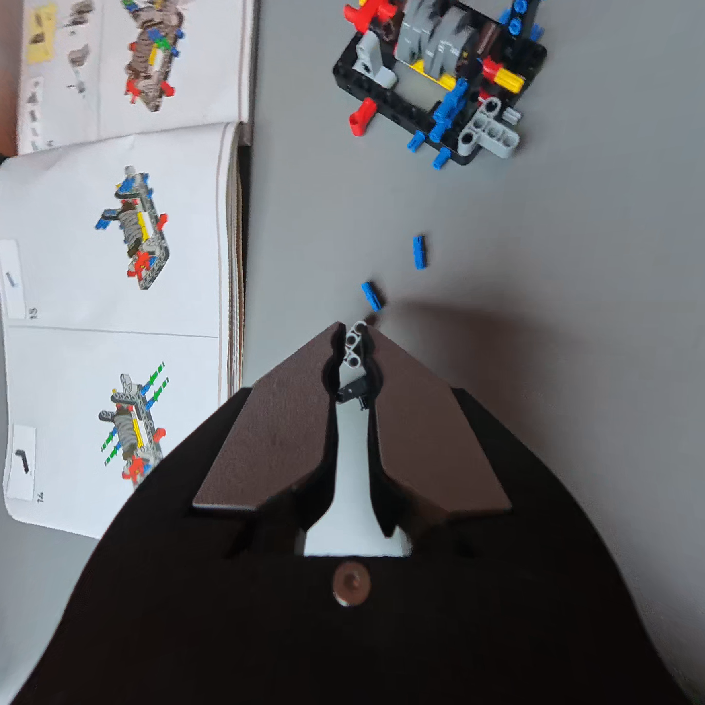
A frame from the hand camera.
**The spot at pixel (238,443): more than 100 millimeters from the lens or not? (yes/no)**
no

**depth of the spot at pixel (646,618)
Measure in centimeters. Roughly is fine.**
14 centimeters

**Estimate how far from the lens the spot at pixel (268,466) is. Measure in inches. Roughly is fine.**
3 inches

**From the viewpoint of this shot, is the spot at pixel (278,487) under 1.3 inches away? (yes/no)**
no

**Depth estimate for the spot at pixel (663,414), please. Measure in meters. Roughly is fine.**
0.14 meters

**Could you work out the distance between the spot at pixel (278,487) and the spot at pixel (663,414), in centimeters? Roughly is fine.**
17 centimeters

